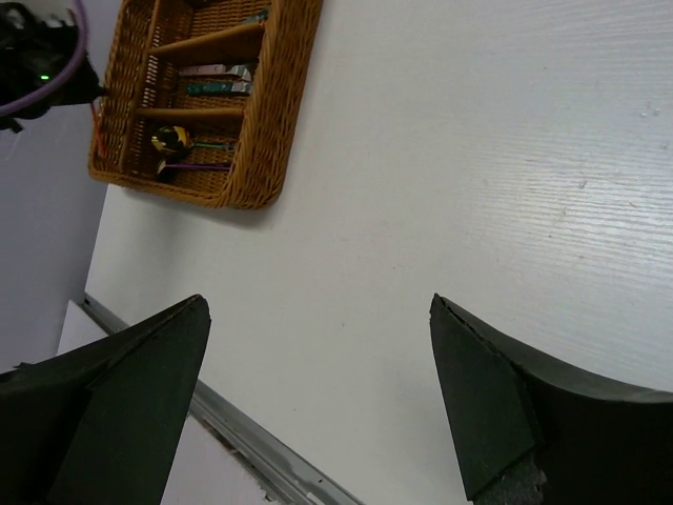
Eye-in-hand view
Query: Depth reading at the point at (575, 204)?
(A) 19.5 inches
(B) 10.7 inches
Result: (B)
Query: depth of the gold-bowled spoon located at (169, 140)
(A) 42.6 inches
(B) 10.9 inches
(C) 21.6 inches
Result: (C)
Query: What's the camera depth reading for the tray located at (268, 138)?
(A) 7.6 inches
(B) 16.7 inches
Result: (B)
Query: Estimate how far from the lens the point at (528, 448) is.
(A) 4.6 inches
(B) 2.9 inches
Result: (B)
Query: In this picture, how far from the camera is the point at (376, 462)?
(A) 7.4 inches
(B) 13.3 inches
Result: (B)
